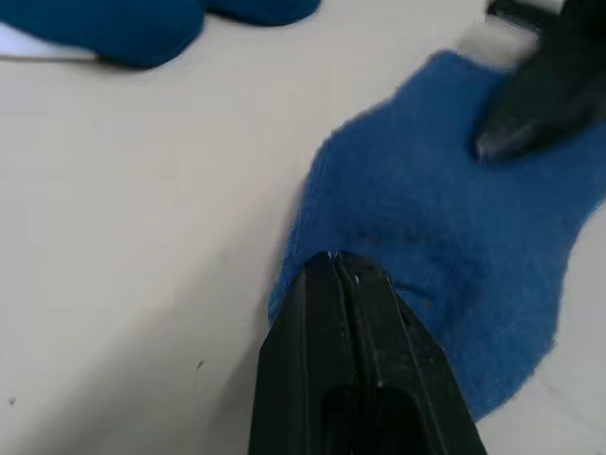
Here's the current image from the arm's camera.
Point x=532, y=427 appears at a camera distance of 8.6 centimeters.
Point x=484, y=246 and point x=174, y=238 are 8.2 centimeters apart.
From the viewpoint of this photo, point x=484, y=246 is 10.4 centimeters away.
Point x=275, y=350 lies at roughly 6.6 centimeters from the camera.
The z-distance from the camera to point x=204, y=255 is 10.2 centimeters.
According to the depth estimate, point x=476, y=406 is 8.4 centimeters from the camera.
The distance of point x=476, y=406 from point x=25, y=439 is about 9.1 centimeters.
